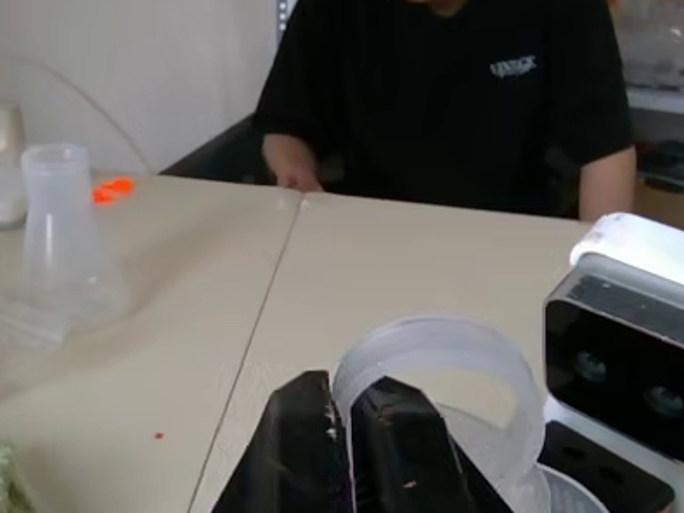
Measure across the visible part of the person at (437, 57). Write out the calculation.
Real size ~ 50.3 cm
Edge pixels: (282, 42), (623, 77)
Size in pixels = sqrt((623 - 282)**2 + (77 - 42)**2) = 343 px
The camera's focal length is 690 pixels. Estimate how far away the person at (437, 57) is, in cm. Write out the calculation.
Distance from the camera = focal length * real size / size in pixels = 690 * 50.3 / 343 = 101.2 cm
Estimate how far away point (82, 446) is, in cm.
41.9
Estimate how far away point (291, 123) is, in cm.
109.7
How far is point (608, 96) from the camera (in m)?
0.96
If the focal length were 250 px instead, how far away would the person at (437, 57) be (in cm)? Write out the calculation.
Distance from the camera = focal length * real size / size in pixels = 250 * 50.3 / 343 = 36.7 cm
